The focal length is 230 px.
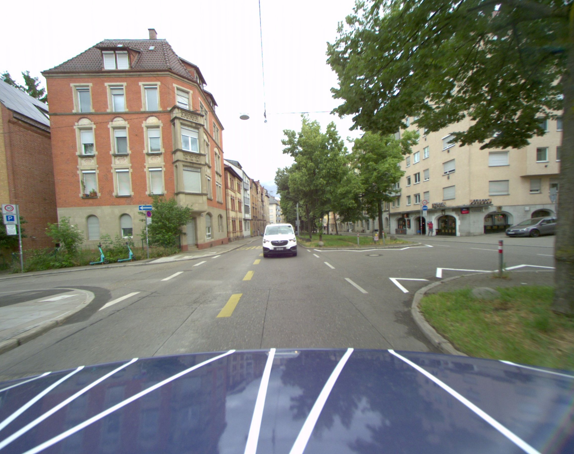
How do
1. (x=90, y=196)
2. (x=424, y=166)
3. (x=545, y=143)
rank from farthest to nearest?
(x=424, y=166) > (x=545, y=143) > (x=90, y=196)

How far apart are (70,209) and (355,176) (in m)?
21.4

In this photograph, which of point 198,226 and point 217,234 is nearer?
point 198,226

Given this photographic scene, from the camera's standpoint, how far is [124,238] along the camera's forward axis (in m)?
17.2

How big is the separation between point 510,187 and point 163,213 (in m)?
30.8

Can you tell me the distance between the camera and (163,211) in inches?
576

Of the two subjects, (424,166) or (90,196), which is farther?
(424,166)

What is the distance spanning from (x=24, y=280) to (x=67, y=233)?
3655 millimetres

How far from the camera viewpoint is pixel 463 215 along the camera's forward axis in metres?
24.4

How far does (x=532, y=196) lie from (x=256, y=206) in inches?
1842

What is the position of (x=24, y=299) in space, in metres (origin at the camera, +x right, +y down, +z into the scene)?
(-8.05, 2.21, 6.46)

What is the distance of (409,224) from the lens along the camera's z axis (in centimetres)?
3431

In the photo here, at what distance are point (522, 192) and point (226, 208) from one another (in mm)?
30143

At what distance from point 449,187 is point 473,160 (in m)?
3.65

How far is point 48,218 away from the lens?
61.8 ft

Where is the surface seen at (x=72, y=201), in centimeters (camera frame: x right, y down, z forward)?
(-1651, -194, 1661)

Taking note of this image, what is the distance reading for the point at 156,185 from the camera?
1741 centimetres

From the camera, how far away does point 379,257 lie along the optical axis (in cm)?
920

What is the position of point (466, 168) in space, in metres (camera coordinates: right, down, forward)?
(17.45, -5.74, 23.95)

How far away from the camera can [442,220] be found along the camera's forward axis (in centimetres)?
2844

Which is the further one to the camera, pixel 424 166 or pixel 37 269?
pixel 424 166

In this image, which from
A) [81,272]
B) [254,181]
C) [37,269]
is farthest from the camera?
[254,181]

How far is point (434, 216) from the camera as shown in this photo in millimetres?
28828
